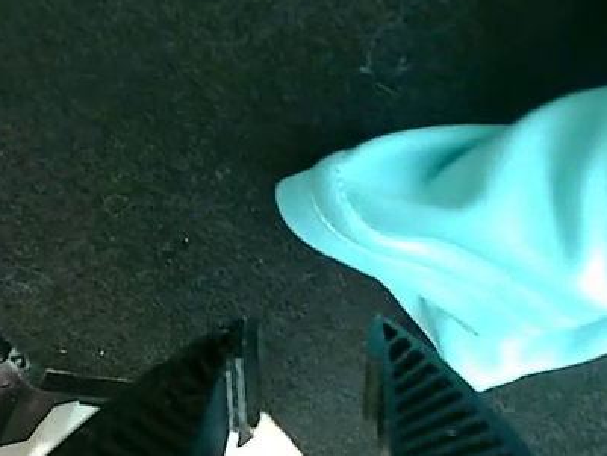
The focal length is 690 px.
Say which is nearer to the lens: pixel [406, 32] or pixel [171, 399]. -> pixel [171, 399]
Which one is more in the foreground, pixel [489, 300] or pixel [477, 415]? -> pixel [477, 415]
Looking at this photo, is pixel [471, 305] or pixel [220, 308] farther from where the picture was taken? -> pixel [220, 308]
